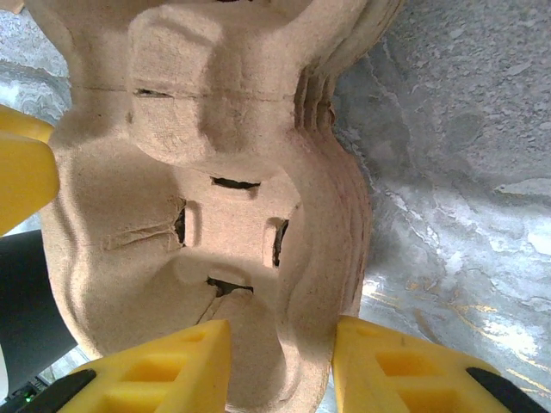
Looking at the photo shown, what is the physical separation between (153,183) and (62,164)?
0.038 meters

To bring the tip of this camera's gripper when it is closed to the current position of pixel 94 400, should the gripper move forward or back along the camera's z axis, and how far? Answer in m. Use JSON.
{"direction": "back", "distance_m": 0.038}

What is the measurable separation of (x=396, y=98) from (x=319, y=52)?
0.201 feet

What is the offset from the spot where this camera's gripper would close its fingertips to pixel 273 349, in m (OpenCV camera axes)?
(-0.002, 0.015, 0.025)

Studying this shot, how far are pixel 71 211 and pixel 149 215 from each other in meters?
0.033

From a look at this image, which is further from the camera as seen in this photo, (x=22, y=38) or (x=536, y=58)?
(x=22, y=38)

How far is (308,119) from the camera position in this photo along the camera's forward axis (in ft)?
0.301

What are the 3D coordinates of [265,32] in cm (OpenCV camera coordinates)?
(-0.3, -4.2, 8.0)

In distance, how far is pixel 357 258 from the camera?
0.092 metres

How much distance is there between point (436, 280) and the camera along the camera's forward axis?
137 millimetres

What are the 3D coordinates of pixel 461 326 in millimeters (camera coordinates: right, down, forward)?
(76, 49, 137)

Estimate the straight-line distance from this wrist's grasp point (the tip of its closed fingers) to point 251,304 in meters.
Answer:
0.050

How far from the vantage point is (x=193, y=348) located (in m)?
0.072

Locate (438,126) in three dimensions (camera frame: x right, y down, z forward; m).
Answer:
(0.059, -0.029, 0.123)

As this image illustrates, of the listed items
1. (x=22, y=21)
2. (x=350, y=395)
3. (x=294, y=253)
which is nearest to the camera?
(x=350, y=395)

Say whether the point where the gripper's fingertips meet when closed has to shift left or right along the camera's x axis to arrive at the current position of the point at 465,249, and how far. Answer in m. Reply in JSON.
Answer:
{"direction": "right", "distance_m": 0.072}

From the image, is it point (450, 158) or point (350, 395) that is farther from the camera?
point (450, 158)

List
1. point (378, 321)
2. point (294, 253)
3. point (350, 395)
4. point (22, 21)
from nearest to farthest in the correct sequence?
1. point (350, 395)
2. point (294, 253)
3. point (378, 321)
4. point (22, 21)

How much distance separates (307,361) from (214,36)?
0.287ft

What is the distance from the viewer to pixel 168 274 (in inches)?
5.81

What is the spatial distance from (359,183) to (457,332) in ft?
0.288

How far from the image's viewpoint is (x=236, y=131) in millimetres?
90

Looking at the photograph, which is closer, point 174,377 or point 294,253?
point 174,377

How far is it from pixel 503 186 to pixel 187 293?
5.18 inches

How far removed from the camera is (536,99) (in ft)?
0.351

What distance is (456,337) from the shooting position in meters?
0.139

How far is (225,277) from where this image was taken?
150 mm
